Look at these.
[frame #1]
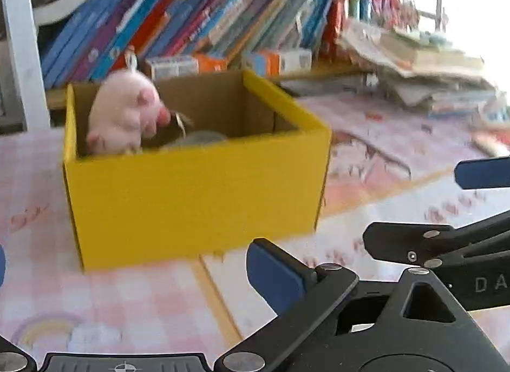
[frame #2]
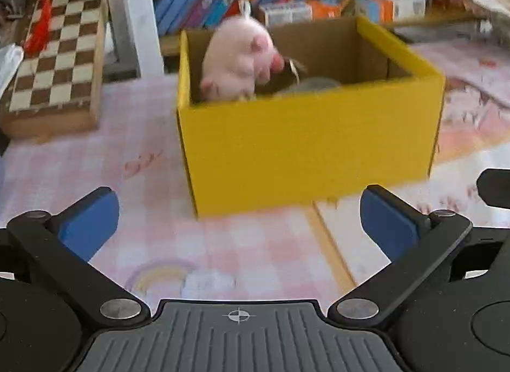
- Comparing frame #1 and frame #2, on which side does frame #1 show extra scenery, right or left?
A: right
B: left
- A: right
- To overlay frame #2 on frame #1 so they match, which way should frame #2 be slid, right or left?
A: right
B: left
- B: left
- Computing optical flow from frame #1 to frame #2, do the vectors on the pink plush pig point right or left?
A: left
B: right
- B: right
